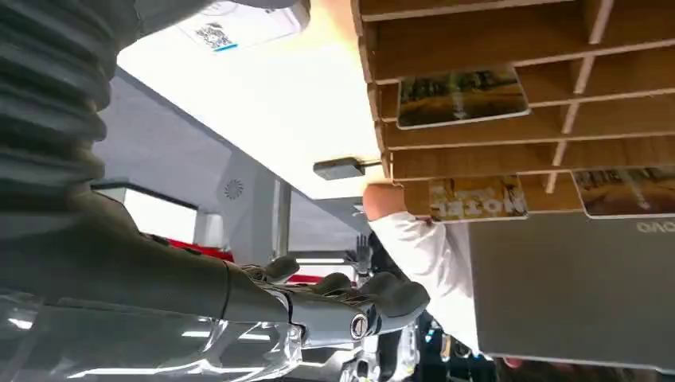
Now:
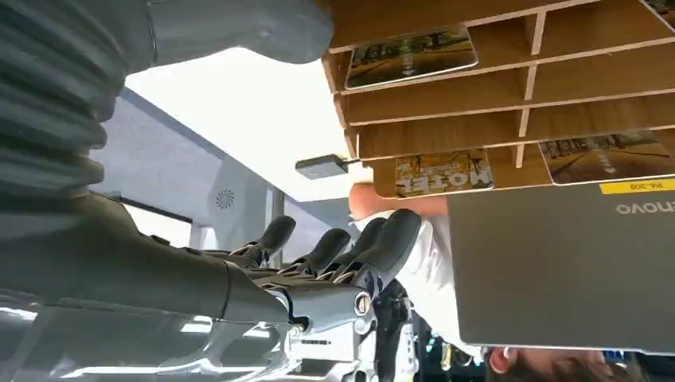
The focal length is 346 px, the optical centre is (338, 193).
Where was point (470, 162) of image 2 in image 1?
[504, 189]
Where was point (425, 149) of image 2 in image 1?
[459, 173]
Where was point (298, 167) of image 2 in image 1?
[316, 169]
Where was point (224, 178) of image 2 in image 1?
[233, 169]
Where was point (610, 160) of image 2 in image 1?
[645, 195]
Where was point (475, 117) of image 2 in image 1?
[509, 143]
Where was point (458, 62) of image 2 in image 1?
[510, 108]
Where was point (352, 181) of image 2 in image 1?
[367, 182]
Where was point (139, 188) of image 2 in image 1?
[146, 174]
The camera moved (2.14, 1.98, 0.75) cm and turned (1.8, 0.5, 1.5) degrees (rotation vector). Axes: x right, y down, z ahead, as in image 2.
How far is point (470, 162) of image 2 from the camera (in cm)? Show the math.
Match in image 1: (504, 189)
Lens distortion: small
Without the rotation = (504, 189) rotated by (-1.8, -0.5, -1.5) degrees = (500, 196)
Shift in y = 196 - 162 = 34 px
Pixels from centre = 196 - 193 = 3 px
Depth = (focal length * move down - pixels from centre * move ahead) / shift = (346 * 1.98 - 3 * 0.75) / 34 = (685.08 - 2.25) / 34 = 682.83 / 34 = 20.1 cm
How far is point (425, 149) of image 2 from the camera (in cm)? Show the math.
Match in image 1: (459, 173)
Lens distortion: small
Without the rotation = (459, 173) rotated by (-1.8, -0.5, -1.5) degrees = (455, 181)
Shift in y = 181 - 149 = 32 px
Pixels from centre = 181 - 193 = -12 px
Depth = (focal length * move down - pixels from centre * move ahead) / shift = (346 * 1.98 - (-12) * 0.75) / 32 = (685.08 - (-9)) / 32 = 694.08 / 32 = 21.7 cm
